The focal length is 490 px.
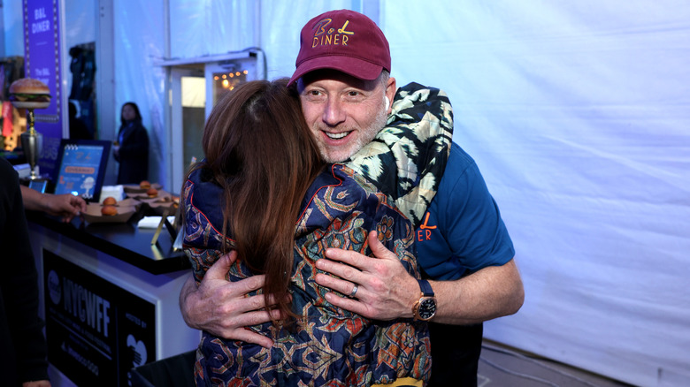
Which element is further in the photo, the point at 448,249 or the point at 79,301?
the point at 79,301

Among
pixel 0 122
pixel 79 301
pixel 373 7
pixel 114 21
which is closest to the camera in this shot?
pixel 79 301

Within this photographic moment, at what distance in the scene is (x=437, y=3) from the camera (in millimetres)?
3336

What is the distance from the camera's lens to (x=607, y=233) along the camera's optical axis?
113 inches

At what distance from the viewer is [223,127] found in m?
1.15

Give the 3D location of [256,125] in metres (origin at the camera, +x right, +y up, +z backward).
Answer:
(-0.20, 0.16, -1.11)

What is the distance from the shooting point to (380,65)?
136 centimetres

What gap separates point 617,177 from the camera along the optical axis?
9.21 feet

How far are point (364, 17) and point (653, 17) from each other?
203cm

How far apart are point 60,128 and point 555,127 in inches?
174

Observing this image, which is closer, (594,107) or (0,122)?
(594,107)

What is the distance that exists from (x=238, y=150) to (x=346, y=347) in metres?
0.50

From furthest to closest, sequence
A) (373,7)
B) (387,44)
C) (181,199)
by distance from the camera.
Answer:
(373,7), (387,44), (181,199)

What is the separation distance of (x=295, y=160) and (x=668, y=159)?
7.93 ft

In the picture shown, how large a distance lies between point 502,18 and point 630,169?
3.93ft

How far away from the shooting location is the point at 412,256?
47.5 inches

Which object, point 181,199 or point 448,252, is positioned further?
point 448,252

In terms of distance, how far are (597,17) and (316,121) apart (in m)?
2.24

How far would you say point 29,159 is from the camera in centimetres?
335

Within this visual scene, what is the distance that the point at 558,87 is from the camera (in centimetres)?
295

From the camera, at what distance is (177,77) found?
675 centimetres

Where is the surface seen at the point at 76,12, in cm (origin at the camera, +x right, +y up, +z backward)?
(-455, 307, -828)

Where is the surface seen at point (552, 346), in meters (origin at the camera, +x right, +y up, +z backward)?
(1.36, -1.01, -3.21)
